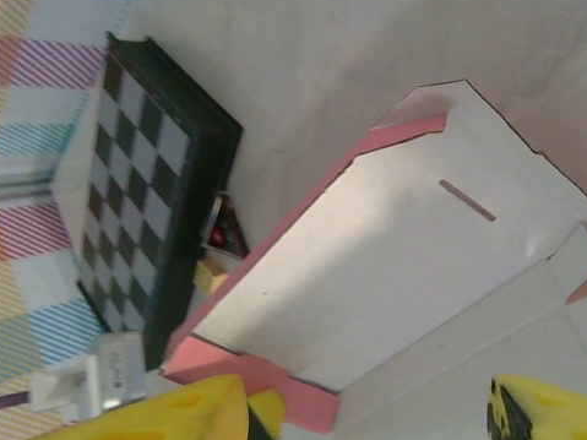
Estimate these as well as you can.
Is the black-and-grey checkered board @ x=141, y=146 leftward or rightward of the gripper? left
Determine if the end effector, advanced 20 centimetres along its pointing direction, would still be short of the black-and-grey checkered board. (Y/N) Y
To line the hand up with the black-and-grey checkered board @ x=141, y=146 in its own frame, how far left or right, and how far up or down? left by 21.2 centimetres, then down by 6.9 centimetres
